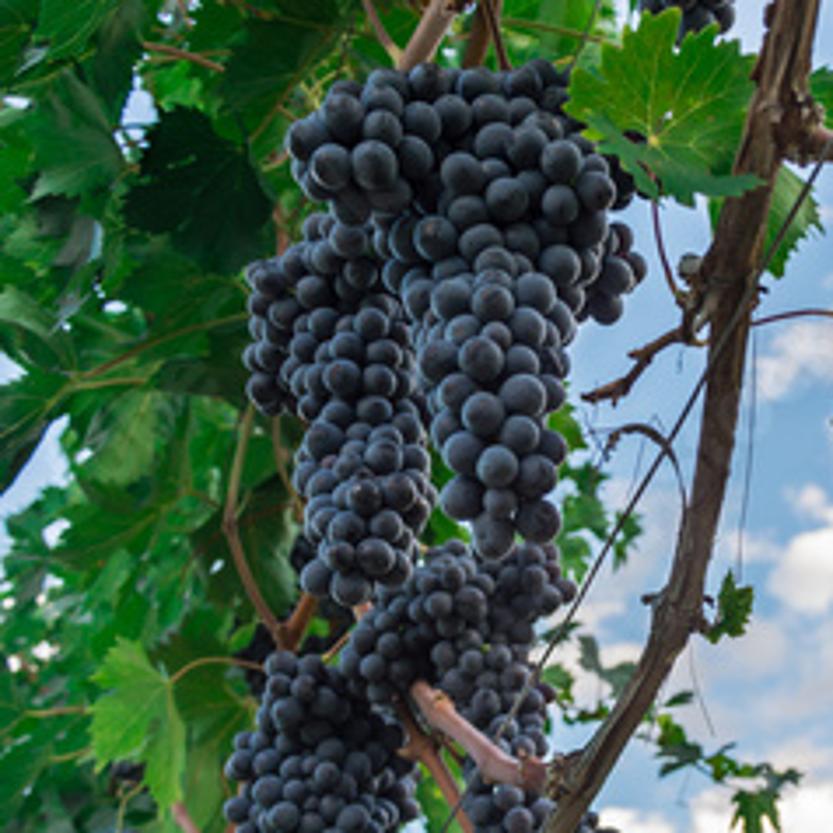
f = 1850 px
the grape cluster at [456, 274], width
0.113 metres
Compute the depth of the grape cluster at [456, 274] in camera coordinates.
0.552 metres
